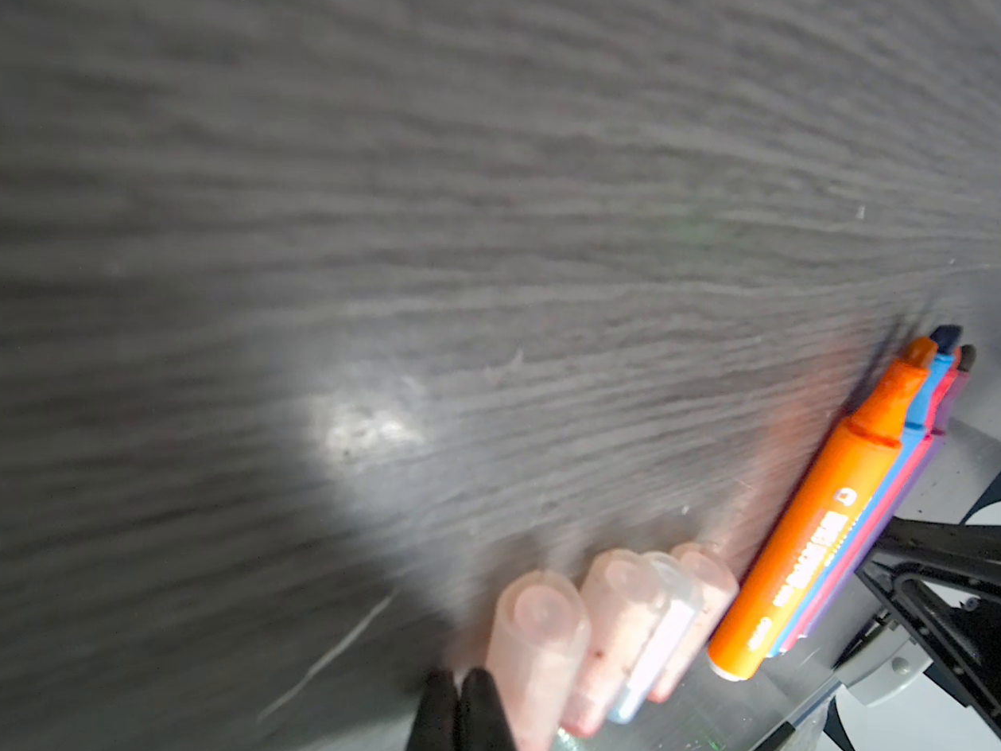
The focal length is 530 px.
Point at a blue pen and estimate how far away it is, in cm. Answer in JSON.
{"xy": [946, 333], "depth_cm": 13.9}
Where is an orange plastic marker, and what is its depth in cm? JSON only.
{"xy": [861, 449], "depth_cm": 14.2}
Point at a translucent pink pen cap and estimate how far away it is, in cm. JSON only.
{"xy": [538, 645], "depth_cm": 8.7}
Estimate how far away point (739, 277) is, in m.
0.084
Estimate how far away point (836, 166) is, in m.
0.083
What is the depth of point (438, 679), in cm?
8.8
